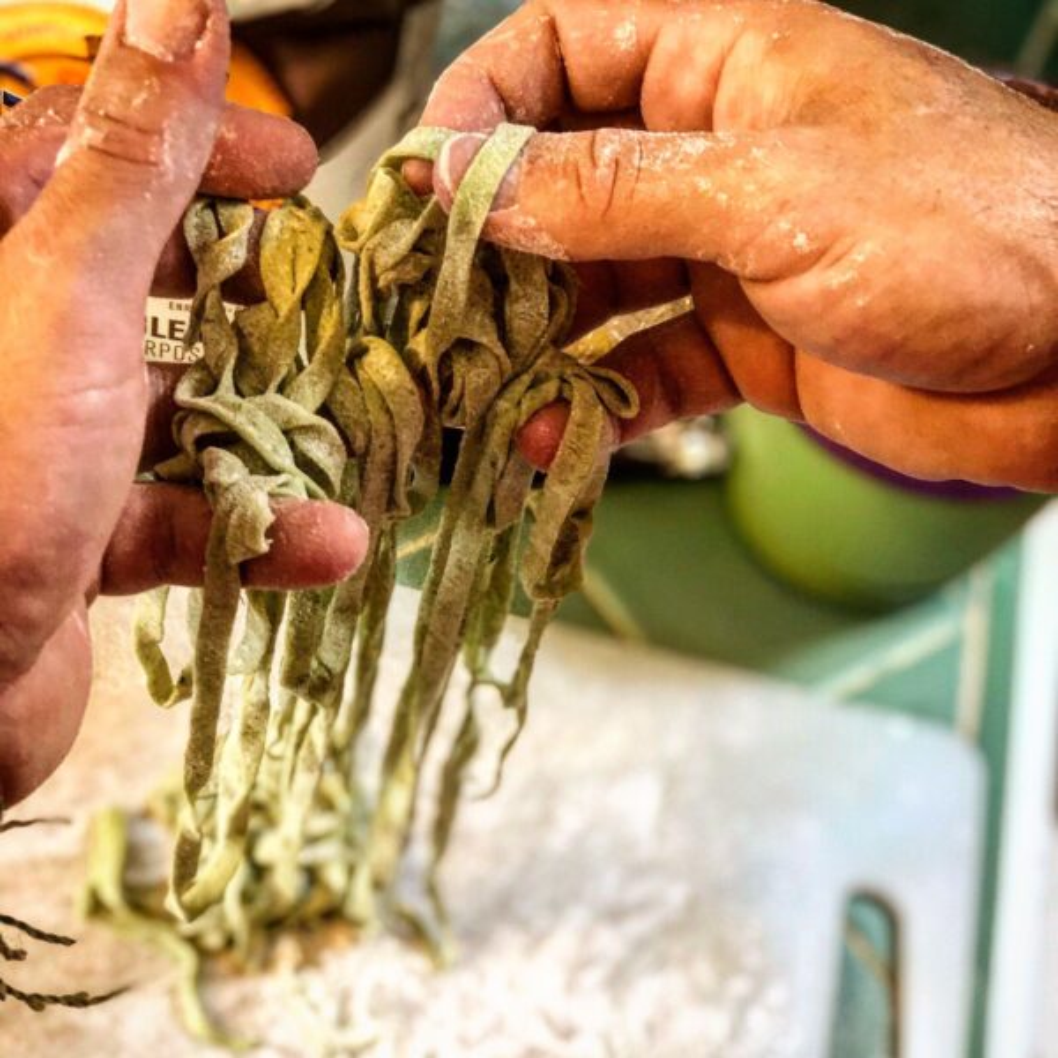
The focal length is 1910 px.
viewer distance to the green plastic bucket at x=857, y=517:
0.809 metres
